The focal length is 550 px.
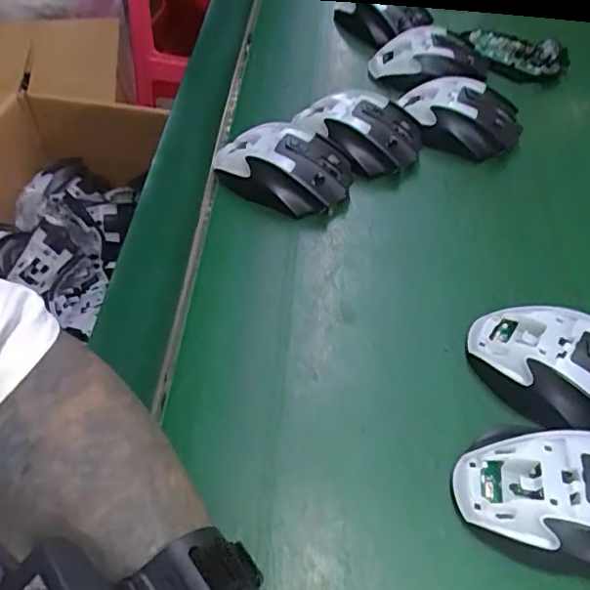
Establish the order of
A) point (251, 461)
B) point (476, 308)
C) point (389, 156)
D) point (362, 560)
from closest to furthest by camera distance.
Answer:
point (362, 560)
point (251, 461)
point (476, 308)
point (389, 156)

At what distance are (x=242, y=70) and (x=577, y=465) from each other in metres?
0.490

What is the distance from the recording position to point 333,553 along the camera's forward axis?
0.936ft

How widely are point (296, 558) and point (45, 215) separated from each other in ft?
1.972

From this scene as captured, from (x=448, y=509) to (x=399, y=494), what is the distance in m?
0.027

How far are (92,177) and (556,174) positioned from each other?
59.5 cm

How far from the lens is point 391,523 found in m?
0.296

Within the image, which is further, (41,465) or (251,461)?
(251,461)

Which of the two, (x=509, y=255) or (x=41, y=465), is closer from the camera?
(x=41, y=465)

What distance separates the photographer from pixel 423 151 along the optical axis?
0.482 m

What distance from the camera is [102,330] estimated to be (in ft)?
1.149

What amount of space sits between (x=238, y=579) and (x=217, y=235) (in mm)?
268

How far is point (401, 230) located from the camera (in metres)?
0.440

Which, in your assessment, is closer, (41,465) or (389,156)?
(41,465)

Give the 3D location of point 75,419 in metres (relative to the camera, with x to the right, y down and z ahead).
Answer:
(-0.096, 0.054, 0.239)

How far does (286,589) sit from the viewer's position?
0.273 metres

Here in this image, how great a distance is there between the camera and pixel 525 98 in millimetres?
549

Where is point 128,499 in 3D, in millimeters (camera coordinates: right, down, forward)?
(-69, 84, 226)

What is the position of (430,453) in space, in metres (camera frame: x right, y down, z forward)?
(0.079, 0.093, 0.321)

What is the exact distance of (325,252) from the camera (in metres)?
0.412

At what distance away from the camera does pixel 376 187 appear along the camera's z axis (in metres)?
0.466

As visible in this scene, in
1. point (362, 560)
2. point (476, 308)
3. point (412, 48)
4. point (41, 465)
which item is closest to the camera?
point (41, 465)

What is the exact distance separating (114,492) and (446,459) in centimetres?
18.8
